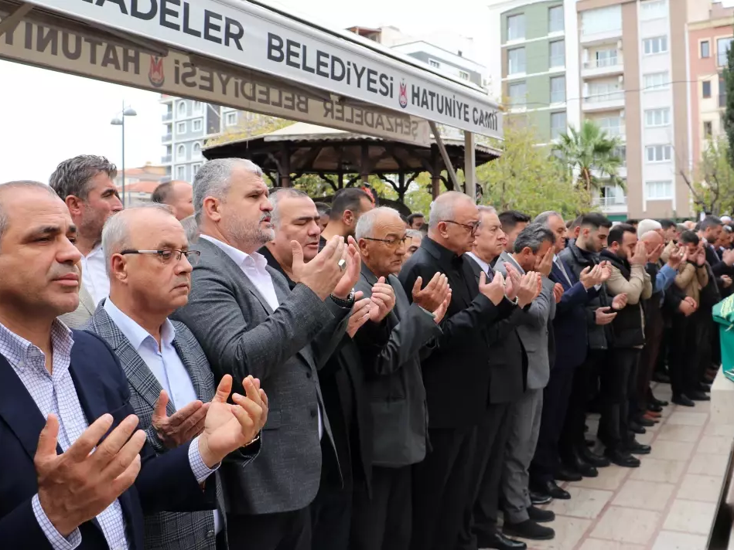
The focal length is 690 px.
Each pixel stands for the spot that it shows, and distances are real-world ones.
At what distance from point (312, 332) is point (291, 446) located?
0.42m

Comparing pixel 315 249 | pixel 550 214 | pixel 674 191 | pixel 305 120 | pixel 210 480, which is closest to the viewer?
pixel 210 480

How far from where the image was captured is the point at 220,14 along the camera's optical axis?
332 centimetres

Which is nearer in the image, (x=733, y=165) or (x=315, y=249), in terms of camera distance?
(x=315, y=249)

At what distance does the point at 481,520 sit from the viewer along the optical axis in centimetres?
439

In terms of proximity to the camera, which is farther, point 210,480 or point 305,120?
point 305,120

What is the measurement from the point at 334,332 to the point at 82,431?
3.55 feet

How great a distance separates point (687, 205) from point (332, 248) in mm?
50439

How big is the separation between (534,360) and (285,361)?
8.74 feet

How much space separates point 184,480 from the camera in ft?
5.86

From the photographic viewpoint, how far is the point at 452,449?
3715 mm

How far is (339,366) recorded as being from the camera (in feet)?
9.69

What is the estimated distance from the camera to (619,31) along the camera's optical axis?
50634 mm

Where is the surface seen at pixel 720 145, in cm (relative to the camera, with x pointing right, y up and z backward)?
(1921, 704, -3718)

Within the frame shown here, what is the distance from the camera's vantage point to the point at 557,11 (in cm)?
5375

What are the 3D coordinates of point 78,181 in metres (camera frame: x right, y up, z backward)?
(-1.31, 0.43, -3.18)

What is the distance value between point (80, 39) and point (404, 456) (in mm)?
2472

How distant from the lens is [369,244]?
3475mm

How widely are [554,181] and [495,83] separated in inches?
1109

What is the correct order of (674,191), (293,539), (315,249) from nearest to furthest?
1. (293,539)
2. (315,249)
3. (674,191)

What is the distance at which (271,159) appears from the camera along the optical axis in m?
10.3

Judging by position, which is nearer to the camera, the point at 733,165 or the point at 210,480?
the point at 210,480

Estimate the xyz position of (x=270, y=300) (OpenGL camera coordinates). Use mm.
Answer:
(-378, -98, -2714)
